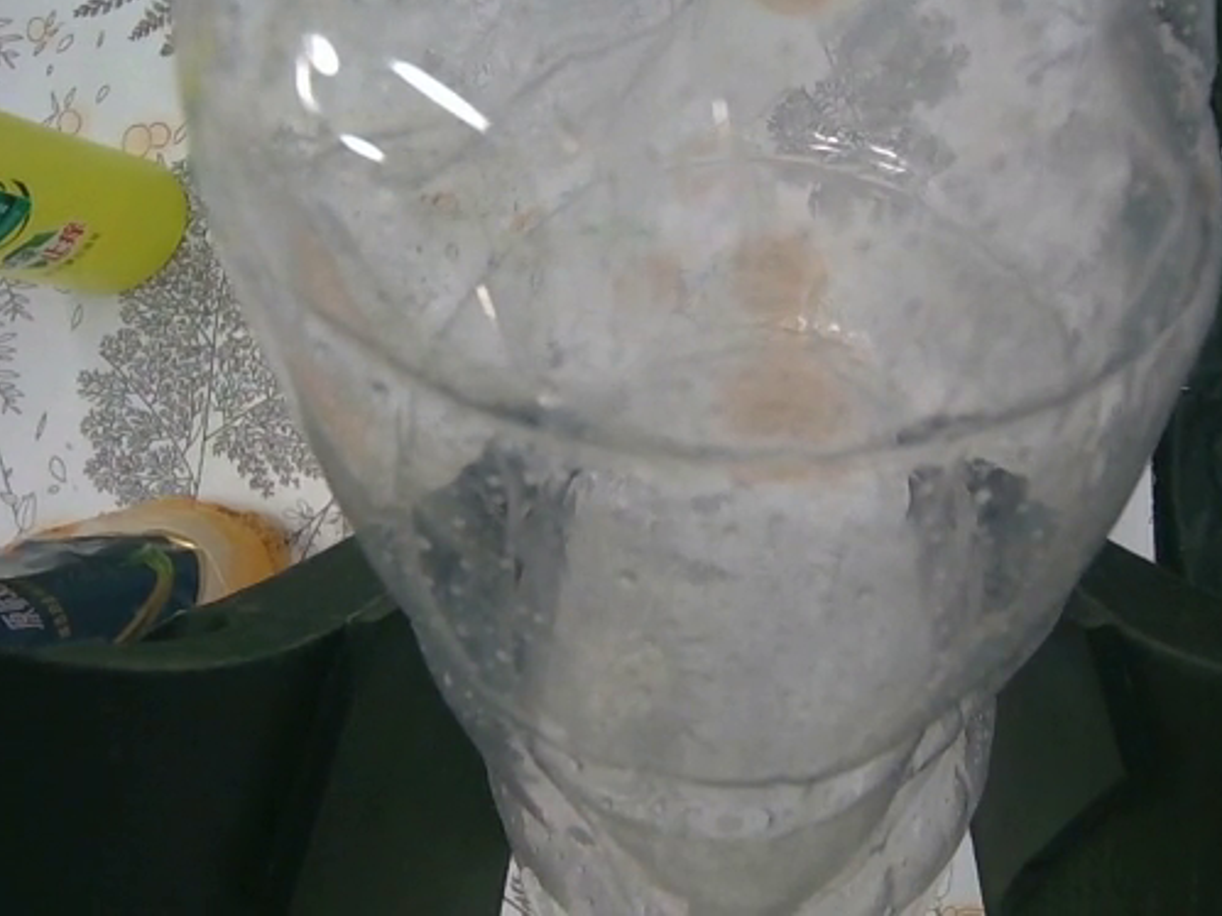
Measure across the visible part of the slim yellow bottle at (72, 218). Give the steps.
Actual span: about 4.4 cm
Opposite edges: (56, 285), (92, 143)
Span in pixels = sqrt((92 - 56)^2 + (285 - 143)^2) = 146 px
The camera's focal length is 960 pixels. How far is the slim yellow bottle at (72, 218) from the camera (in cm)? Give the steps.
Depth = focal length * actual span / span in pixels = 960 * 4.4 / 146 = 28.9 cm
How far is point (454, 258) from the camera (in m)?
0.32
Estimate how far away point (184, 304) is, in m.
0.31
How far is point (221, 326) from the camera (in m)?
0.31
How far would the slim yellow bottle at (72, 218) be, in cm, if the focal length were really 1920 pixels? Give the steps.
Depth = focal length * actual span / span in pixels = 1920 * 4.4 / 146 = 57.9 cm
